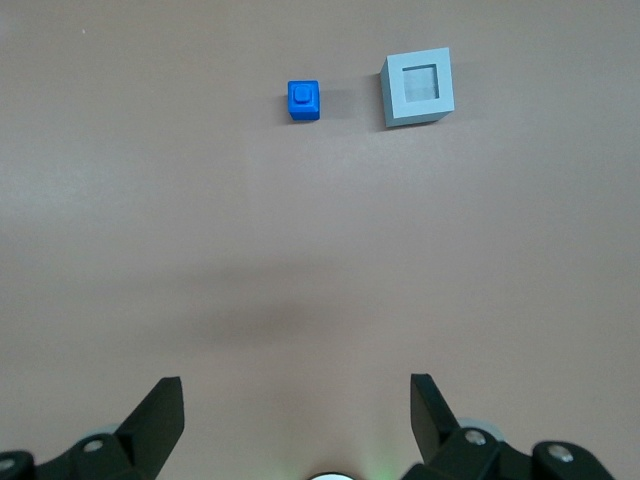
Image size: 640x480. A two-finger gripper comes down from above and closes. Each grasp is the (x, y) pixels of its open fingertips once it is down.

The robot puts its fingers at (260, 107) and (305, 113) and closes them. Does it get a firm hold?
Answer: No

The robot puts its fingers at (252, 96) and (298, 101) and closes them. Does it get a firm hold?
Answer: No

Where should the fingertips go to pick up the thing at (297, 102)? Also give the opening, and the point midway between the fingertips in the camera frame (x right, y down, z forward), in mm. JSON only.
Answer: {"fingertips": [[282, 100], [325, 99]], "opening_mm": 66, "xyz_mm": [-32, -216, 593]}

